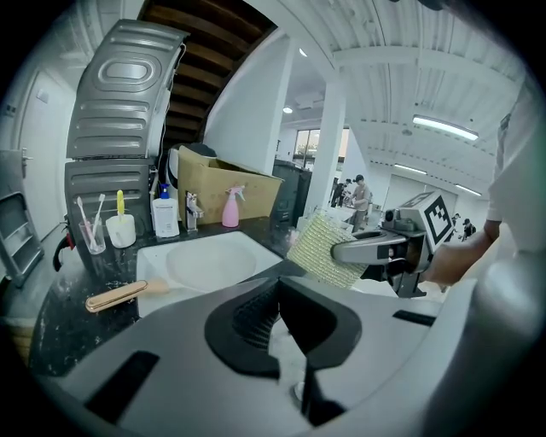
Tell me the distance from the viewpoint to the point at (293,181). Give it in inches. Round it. 61 inches from the camera.
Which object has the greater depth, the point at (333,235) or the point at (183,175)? The point at (183,175) sits farther back.
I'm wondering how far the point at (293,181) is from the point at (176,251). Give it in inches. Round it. It comes to 56 inches.
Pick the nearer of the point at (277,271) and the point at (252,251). The point at (277,271).
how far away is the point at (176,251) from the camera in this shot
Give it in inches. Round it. The point at (176,251) sits about 15 inches away.
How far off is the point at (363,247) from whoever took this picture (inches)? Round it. I'd estimate 6 inches.
